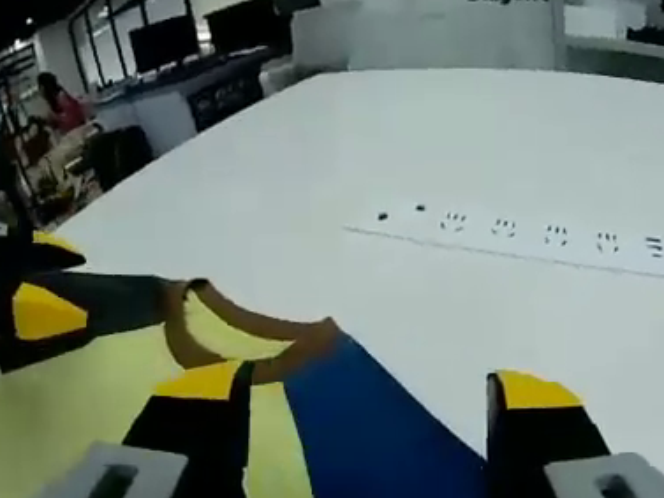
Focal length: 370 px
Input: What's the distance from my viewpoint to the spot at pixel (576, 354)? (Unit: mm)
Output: 169
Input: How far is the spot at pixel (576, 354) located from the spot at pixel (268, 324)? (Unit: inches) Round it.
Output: 7
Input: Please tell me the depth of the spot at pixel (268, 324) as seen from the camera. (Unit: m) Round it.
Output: 0.24
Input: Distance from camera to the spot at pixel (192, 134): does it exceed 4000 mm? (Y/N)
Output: N
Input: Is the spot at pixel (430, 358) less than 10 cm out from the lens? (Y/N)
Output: N
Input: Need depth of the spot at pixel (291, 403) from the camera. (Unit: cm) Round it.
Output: 19
